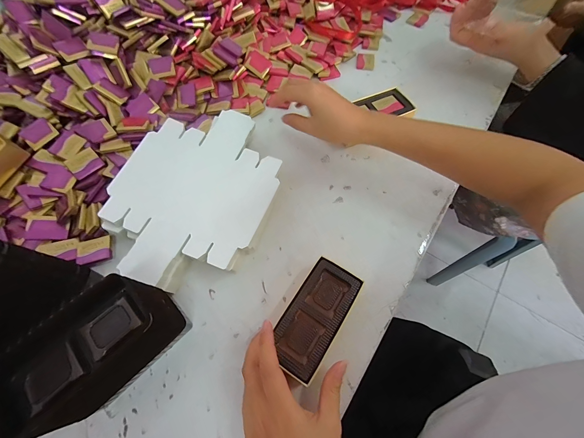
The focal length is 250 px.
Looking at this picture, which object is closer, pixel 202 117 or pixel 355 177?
pixel 355 177

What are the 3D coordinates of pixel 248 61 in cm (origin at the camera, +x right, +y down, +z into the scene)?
(-7.6, -27.4, 43.5)

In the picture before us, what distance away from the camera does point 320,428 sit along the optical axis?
0.207 m

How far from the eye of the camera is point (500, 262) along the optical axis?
0.983 metres

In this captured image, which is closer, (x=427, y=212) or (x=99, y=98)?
(x=427, y=212)

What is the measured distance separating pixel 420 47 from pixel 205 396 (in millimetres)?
641

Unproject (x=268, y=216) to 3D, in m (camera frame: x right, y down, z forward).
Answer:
(-0.032, -0.003, 0.335)

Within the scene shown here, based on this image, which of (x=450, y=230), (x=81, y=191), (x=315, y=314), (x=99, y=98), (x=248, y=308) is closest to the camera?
(x=315, y=314)

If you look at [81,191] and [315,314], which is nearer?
[315,314]

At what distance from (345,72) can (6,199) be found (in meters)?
0.547

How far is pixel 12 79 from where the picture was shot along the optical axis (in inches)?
14.47

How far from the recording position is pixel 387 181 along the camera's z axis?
35.3 cm

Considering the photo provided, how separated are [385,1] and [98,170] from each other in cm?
65.4

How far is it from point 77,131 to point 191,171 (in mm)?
191

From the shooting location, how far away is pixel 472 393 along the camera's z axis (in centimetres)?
27.8

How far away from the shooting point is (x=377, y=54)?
1.571ft

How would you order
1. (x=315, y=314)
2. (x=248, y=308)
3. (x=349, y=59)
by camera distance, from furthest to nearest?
(x=349, y=59) → (x=248, y=308) → (x=315, y=314)

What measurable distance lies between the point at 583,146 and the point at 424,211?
28.9cm

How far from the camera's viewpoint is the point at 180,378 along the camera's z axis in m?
0.258

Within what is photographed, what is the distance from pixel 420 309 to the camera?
3.156 ft

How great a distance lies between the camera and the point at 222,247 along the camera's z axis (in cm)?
28.6

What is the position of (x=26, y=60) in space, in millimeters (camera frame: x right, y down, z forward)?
(-381, -228, 360)

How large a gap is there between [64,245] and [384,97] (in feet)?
1.600
